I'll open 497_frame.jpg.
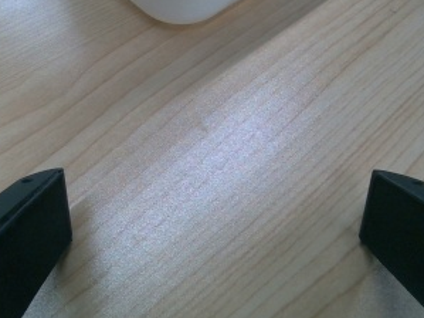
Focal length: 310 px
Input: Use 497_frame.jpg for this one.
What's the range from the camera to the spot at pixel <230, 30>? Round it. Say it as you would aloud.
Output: Fourteen centimetres.
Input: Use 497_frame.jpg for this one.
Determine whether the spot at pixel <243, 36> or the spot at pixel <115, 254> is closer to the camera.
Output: The spot at pixel <115, 254>.
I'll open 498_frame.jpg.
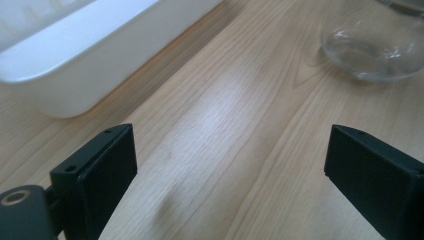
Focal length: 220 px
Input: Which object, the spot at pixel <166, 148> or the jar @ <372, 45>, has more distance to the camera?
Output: The jar @ <372, 45>.
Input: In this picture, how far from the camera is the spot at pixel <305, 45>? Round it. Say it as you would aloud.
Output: Twenty-one centimetres.
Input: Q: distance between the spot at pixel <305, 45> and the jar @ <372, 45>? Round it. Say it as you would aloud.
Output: Seven centimetres.
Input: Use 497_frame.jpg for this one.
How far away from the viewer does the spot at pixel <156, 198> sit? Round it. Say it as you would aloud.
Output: Eleven centimetres.
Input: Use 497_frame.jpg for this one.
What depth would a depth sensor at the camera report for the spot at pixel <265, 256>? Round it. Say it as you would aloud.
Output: Ten centimetres.
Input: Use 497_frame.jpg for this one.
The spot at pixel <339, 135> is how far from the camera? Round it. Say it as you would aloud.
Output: Twelve centimetres.
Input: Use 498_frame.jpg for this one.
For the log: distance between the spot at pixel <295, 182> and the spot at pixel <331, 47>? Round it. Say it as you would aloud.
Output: Fourteen centimetres.
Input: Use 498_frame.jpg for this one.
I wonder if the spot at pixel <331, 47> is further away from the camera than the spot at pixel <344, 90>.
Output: Yes.
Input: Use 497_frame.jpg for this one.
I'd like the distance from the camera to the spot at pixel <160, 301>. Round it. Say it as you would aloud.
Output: Nine centimetres.
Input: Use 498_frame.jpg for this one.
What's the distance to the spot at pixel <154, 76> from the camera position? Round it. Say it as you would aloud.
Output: Eighteen centimetres.
